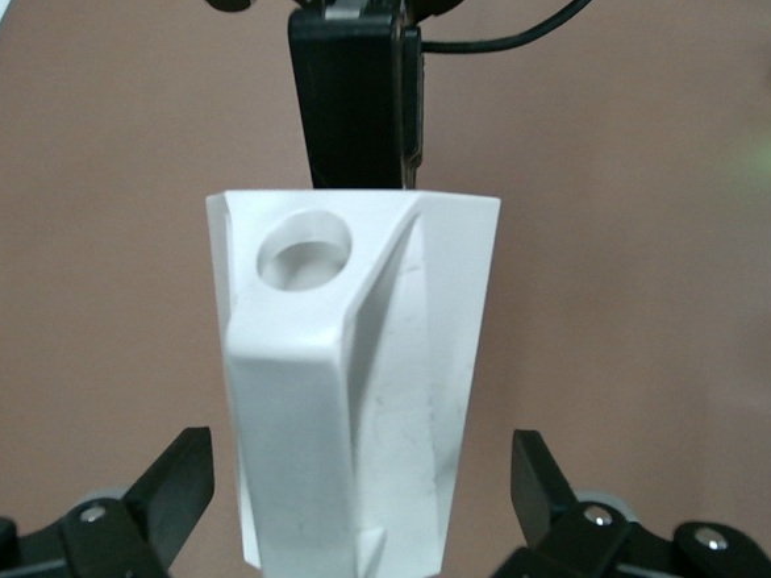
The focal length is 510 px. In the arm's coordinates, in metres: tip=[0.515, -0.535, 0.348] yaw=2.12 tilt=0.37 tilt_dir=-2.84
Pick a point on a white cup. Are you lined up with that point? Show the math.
White cup: pixel (350, 382)
Where the gripper would land: (361, 460)
Offset right in the image ≈ -0.004 m
Offset up in the image ≈ 0.022 m
Image right, in the arm's axes = (cos(yaw), sin(yaw)) = (cos(2.12), sin(2.12)) = (-0.522, 0.853)
Image up, in the arm's axes = (-sin(yaw), cos(yaw)) = (-0.853, -0.522)
Move = offset right × image right + offset up × image up = -0.004 × (-0.522, 0.853) + 0.022 × (-0.853, -0.522) = (-0.017, -0.015) m
Target = tip + move = (0.515, -0.535) + (-0.017, -0.015) = (0.498, -0.550) m
Distance to move = √((-0.017)² + (-0.015)²) = 0.023 m
Lined up (within 0.02 m)? 0.023 ≥ 0.02, so no
